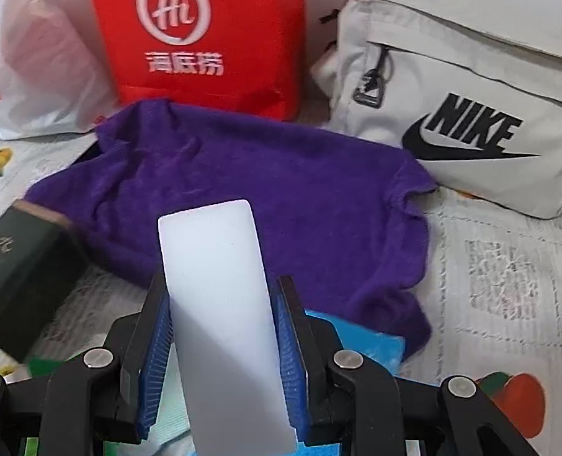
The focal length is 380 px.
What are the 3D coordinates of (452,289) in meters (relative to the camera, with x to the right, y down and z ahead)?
(0.148, 0.054, 0.303)

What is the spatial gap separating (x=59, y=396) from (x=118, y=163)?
0.364 metres

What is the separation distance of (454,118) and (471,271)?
0.467 feet

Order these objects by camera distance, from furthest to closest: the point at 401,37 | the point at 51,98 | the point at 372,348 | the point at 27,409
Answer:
the point at 51,98, the point at 401,37, the point at 372,348, the point at 27,409

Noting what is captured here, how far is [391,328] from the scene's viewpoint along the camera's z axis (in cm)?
24.9

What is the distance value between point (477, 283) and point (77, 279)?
353 mm

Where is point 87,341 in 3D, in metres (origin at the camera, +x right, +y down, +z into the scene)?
(-0.150, 0.095, 0.268)

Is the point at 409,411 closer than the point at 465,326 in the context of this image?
Yes

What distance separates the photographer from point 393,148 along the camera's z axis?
14.56 inches

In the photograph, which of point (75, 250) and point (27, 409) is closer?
point (27, 409)

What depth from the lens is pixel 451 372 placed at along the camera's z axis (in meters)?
0.254

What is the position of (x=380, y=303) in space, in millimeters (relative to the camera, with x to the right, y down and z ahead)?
(70, 53, 256)

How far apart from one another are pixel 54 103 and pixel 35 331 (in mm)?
299

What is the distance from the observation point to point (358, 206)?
362 mm

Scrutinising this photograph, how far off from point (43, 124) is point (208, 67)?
23.8 centimetres

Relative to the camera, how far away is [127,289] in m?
0.302

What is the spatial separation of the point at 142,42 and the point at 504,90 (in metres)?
0.393

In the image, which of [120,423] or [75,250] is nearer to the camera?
[120,423]

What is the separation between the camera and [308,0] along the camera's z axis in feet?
1.395

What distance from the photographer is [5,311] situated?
8.73 inches

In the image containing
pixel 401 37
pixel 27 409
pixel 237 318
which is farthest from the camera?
pixel 401 37

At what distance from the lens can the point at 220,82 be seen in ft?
1.296

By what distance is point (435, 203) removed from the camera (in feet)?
1.209
